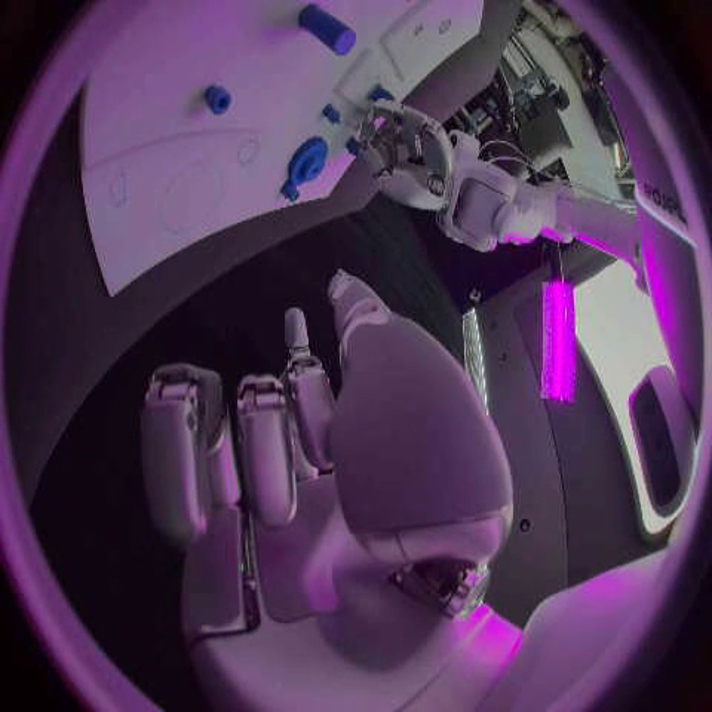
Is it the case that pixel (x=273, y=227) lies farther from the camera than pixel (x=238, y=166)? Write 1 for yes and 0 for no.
1

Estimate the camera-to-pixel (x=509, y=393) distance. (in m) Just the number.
1.60

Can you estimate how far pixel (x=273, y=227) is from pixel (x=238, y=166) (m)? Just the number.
0.19

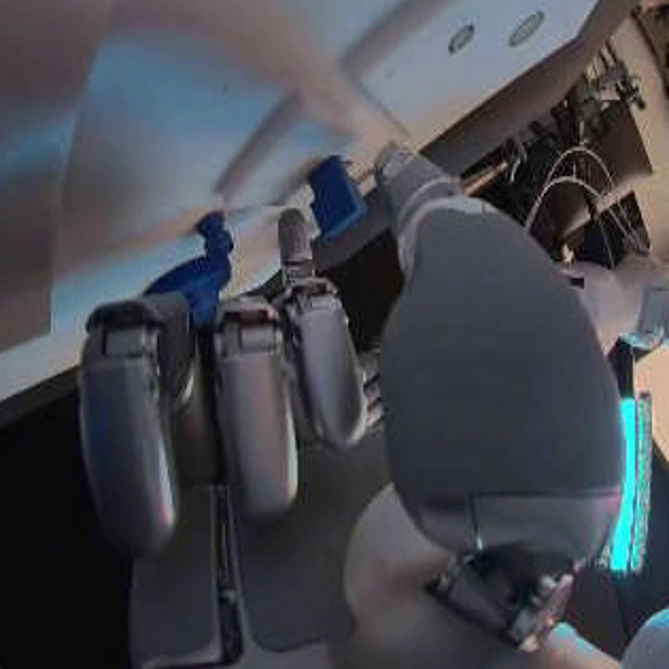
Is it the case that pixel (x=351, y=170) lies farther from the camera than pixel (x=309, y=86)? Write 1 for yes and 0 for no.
1

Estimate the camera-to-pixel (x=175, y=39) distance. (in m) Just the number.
0.04

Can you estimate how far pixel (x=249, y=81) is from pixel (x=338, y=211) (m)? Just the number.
0.06

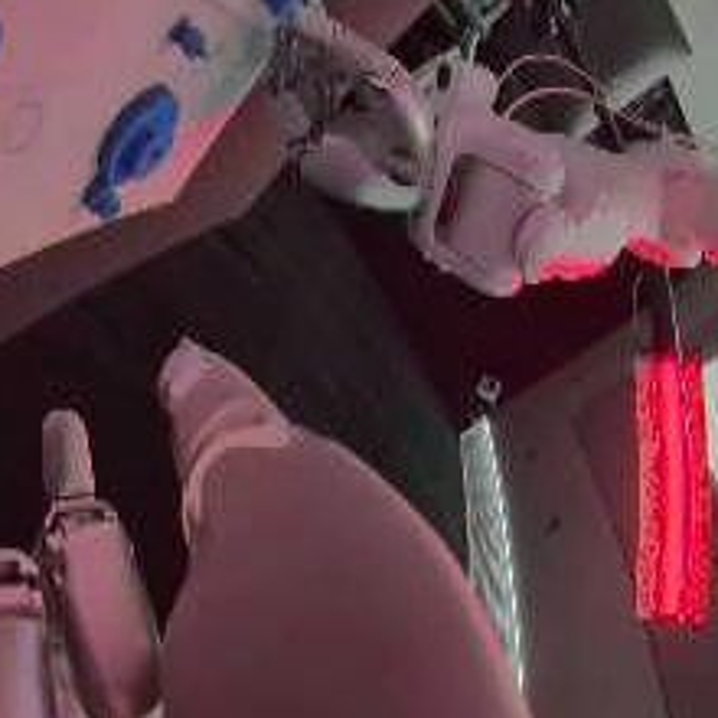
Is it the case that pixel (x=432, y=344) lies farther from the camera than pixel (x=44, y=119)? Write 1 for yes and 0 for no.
1

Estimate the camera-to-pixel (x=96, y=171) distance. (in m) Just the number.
0.24

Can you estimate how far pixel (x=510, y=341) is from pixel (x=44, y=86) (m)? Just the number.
3.02

